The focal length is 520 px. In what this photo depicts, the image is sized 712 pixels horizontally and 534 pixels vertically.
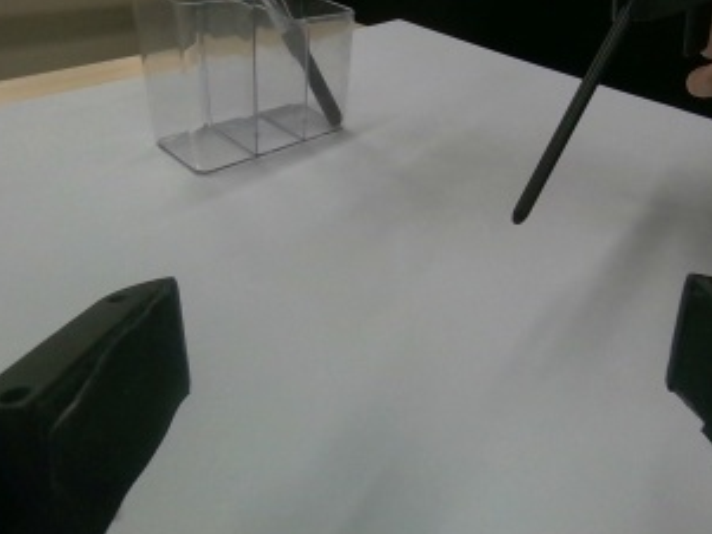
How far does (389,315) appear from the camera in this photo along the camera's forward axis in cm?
24.3

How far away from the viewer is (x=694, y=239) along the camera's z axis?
12.56 inches

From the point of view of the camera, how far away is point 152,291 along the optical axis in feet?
0.260

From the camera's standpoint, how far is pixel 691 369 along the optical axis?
8.3 cm

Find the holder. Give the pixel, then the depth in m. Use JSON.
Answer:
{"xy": [232, 100], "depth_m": 0.309}

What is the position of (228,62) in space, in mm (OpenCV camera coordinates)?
(-73, -117, 294)

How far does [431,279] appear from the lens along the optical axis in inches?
10.48

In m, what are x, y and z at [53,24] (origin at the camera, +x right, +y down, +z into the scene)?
(-0.782, -0.628, 1.344)

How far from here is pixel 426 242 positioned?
29.1 cm

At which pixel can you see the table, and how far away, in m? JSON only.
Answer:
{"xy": [455, 166], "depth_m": 0.364}

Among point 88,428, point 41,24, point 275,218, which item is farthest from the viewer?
point 41,24

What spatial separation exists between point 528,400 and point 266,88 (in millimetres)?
237

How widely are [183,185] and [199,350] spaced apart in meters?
0.134

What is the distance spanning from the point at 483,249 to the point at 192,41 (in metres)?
0.195

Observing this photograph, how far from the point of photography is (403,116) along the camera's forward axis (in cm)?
42.3

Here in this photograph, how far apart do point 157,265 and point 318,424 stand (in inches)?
4.68

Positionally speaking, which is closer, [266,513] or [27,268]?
[266,513]

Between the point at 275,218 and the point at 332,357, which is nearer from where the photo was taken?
the point at 332,357

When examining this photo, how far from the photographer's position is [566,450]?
0.641ft
